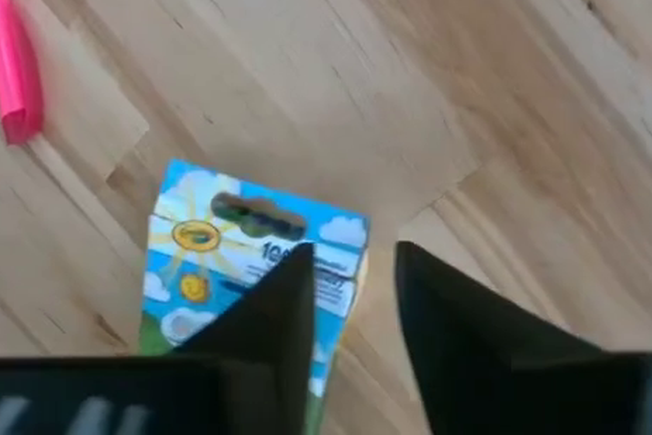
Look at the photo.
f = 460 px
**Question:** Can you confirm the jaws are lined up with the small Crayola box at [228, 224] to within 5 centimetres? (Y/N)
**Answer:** Y

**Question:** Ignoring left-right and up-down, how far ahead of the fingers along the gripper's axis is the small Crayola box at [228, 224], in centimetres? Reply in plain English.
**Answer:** Along the tool axis, the small Crayola box at [228, 224] sits beyond the tool tip by 1.5 centimetres.

